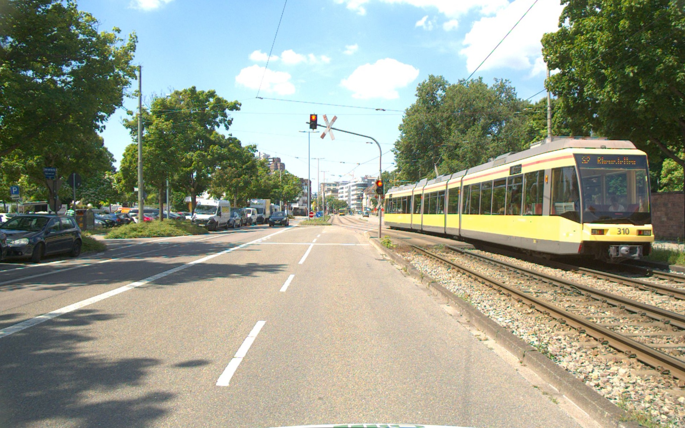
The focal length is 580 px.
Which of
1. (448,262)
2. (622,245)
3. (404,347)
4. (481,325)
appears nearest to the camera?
(404,347)

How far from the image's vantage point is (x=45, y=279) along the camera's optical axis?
13.2 metres

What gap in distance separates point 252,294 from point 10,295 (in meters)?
4.39

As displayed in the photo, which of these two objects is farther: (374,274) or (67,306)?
(374,274)

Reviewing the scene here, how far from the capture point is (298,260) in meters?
18.1

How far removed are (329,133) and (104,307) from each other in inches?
892

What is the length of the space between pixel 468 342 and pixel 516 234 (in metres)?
12.6

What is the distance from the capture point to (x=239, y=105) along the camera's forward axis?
52.8 m

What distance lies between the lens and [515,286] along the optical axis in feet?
41.0

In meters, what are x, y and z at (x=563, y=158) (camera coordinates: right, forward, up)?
(5.80, 15.48, 1.34)

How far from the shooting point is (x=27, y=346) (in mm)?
6374

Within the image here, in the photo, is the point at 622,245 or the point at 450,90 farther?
the point at 450,90

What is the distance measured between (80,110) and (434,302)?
16195 mm

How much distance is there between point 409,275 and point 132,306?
25.7ft

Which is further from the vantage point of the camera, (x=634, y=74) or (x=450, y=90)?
(x=450, y=90)

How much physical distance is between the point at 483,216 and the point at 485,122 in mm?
49402

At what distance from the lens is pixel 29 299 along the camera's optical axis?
32.8 feet

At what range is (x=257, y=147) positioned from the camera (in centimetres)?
7328

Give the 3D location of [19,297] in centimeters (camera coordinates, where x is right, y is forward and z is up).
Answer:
(-581, 1019, -147)

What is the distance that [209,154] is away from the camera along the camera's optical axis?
165 feet

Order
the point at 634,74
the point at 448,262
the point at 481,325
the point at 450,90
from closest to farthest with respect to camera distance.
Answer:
the point at 481,325
the point at 448,262
the point at 634,74
the point at 450,90

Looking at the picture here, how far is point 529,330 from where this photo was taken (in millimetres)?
7797

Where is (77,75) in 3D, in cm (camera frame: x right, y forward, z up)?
(-984, 2095, 470)
